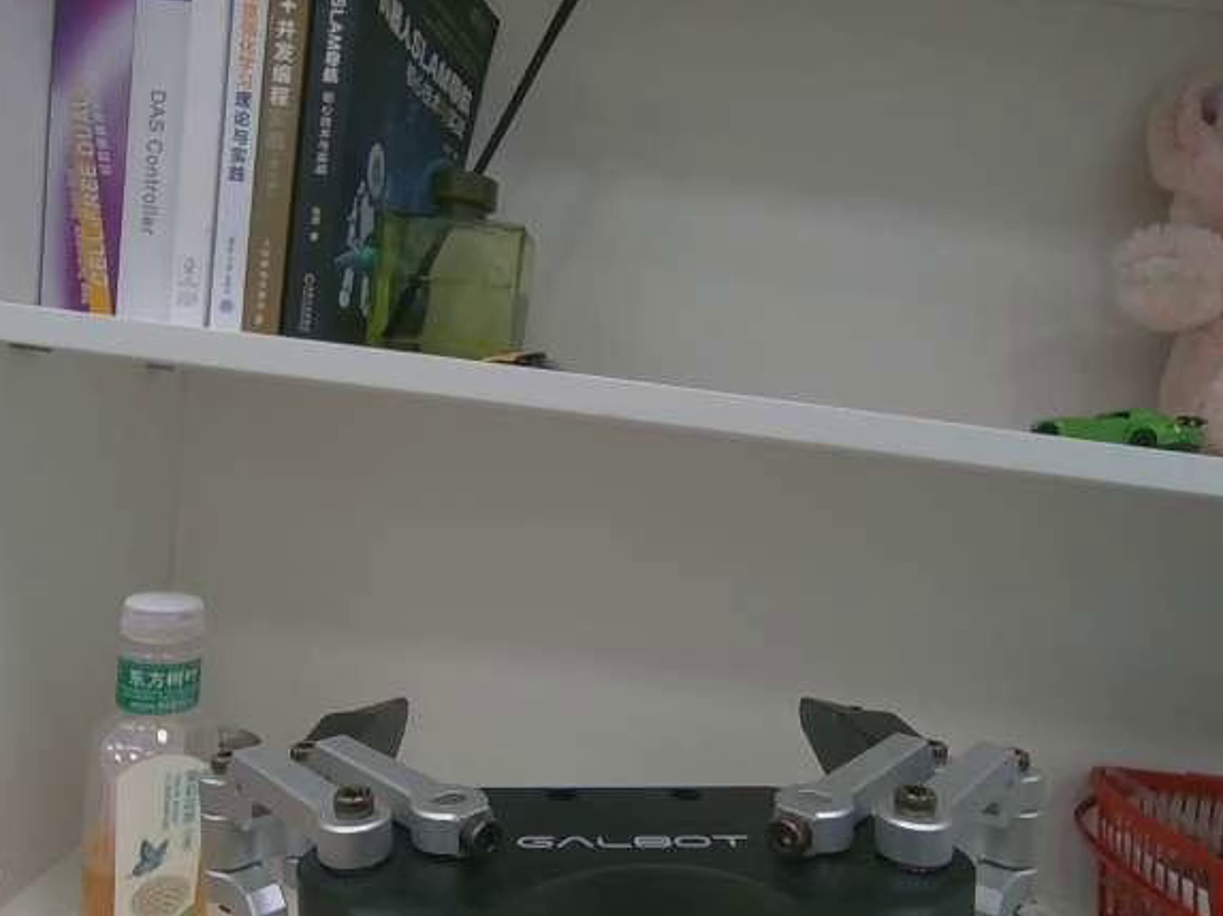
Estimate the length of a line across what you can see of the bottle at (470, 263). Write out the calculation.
Physical size ≈ 9.4 cm
Endpoints: (374, 254), (529, 269)
Size in the image = √((529 − 374)² + (269 − 254)²) = 156 px
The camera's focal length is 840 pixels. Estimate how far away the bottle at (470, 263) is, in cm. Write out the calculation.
Distance = focal length × physical size / size in the image = 840 × 9.4 / 156 = 50.6 cm
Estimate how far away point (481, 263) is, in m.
0.50
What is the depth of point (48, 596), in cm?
50.1
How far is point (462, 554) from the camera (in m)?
0.65
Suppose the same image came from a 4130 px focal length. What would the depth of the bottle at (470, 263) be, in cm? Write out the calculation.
Distance = focal length × physical size / size in the image = 4130 × 9.4 / 156 = 248.9 cm
